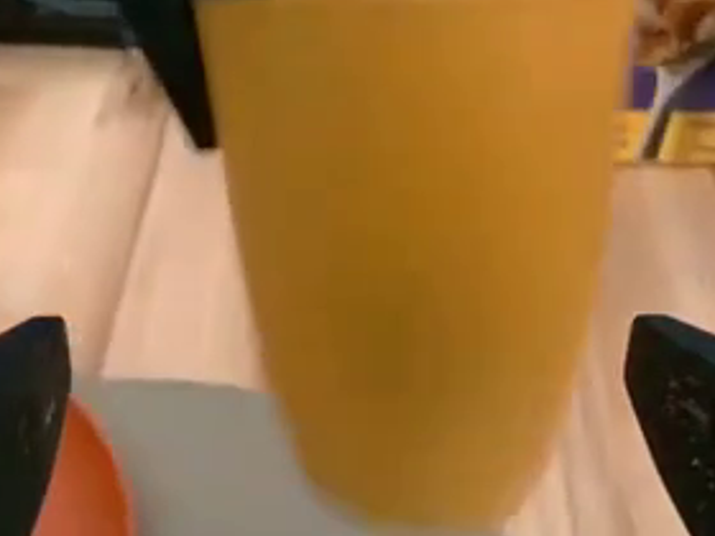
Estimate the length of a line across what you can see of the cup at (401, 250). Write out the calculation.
Real span ≈ 6.2 cm
Opposite edges: (242, 260), (604, 238)
Span in the image = sqrt((604 - 242)^2 + (260 - 238)^2) = 363 px
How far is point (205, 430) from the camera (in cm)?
36.5
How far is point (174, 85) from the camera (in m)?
0.15
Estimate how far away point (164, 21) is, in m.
0.14
